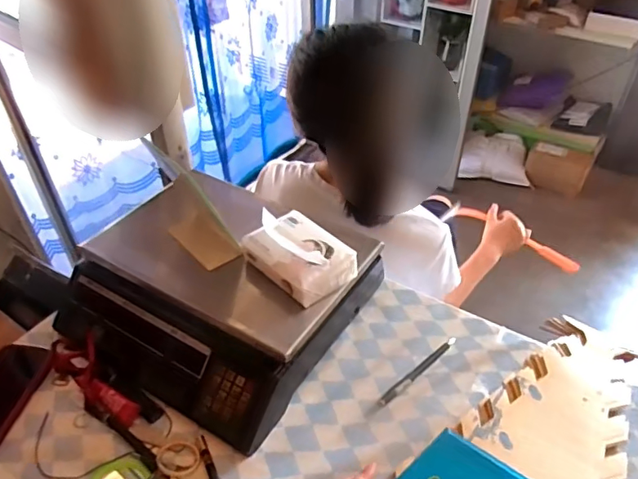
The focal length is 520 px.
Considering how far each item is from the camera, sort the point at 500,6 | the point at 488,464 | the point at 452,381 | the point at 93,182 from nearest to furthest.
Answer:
the point at 488,464, the point at 452,381, the point at 93,182, the point at 500,6

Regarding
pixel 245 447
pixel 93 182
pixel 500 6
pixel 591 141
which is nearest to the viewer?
pixel 245 447

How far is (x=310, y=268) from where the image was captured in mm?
597

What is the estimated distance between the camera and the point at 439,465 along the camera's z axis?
1.631 ft

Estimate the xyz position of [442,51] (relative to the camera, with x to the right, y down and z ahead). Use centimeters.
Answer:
(53.2, -80.1, 233.0)

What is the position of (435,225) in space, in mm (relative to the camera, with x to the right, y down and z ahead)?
(205, -22, 924)

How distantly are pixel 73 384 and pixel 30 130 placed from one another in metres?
1.24

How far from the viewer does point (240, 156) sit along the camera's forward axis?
94.66 inches

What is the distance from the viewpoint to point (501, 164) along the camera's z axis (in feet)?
8.89

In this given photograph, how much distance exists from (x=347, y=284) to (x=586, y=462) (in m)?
0.34

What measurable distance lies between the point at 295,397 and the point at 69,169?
57.71 inches

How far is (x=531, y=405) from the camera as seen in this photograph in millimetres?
619

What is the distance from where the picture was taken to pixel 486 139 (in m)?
2.72

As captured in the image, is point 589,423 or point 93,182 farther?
point 93,182

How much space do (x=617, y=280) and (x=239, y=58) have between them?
1792 mm

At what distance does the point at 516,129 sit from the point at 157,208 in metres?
2.36

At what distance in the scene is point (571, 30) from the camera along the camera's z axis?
2.35m

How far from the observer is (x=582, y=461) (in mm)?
566

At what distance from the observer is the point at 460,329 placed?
72.6cm

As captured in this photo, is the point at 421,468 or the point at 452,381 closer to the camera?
the point at 421,468

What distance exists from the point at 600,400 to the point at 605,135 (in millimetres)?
2341

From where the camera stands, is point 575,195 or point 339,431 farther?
point 575,195

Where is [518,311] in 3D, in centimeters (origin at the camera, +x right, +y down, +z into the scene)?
(76.3, 28.2, 197.8)
